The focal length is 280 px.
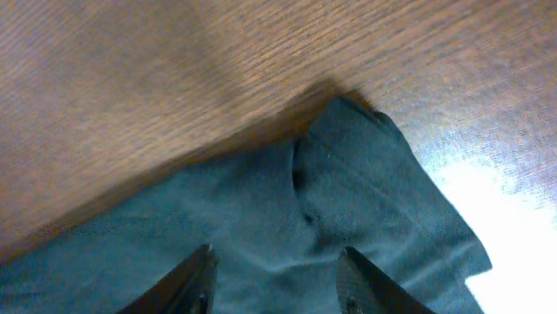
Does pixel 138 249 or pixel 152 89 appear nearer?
pixel 152 89

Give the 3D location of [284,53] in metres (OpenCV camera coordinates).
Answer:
(0.004, -0.053, 0.145)

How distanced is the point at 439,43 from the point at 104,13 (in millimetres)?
172

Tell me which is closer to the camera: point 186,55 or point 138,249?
point 186,55

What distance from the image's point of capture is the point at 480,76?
0.138m

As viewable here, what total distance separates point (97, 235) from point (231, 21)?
0.559 ft

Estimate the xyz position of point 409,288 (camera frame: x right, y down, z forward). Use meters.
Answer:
(0.084, 0.083, 0.176)

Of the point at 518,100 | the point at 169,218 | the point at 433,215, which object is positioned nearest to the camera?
the point at 518,100

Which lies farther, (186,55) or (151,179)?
(151,179)

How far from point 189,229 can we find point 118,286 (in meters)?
0.084

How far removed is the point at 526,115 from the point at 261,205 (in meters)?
0.146

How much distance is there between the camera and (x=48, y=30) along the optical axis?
156 mm

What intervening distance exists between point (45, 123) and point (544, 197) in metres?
0.295

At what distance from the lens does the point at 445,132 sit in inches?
5.83

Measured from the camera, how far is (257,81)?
0.497 ft

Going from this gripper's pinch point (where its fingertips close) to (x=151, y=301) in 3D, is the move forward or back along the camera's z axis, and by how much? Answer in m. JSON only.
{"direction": "back", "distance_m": 0.037}

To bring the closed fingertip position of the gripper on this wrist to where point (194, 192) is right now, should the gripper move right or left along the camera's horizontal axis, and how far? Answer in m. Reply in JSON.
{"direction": "left", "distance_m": 0.049}

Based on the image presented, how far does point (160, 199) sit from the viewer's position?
17.8 cm

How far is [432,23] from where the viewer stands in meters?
0.133

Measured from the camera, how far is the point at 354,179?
0.500 feet

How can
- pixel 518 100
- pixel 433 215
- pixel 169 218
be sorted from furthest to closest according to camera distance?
pixel 169 218, pixel 433 215, pixel 518 100

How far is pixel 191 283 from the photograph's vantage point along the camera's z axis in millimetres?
70

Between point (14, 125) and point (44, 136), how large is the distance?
0.068 ft

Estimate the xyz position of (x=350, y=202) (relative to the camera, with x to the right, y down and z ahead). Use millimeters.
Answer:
(42, 26, 158)

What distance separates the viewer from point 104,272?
207mm

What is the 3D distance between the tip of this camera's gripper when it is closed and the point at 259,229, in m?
0.079

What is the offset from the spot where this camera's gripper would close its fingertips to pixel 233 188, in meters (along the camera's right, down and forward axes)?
(-0.025, -0.015, 0.073)
